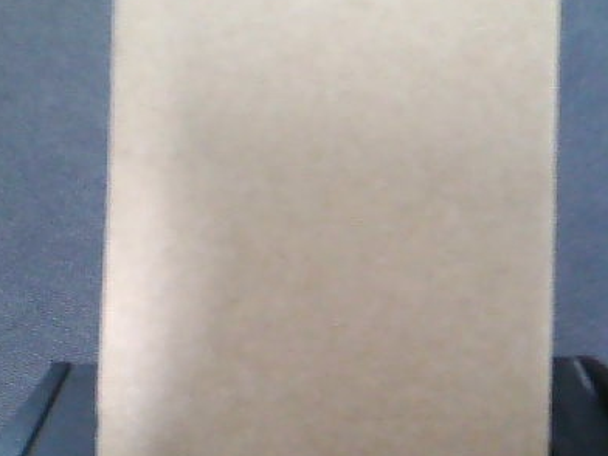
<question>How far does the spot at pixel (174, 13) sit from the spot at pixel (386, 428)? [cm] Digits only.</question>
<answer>4.9</answer>
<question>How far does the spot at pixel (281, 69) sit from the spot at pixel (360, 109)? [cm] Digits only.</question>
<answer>0.9</answer>
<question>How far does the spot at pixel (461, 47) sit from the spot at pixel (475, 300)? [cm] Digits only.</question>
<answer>2.7</answer>
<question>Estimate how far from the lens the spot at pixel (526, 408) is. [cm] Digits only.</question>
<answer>8.1</answer>
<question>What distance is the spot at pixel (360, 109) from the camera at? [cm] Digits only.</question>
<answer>7.9</answer>
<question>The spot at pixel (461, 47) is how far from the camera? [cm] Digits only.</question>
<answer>7.9</answer>
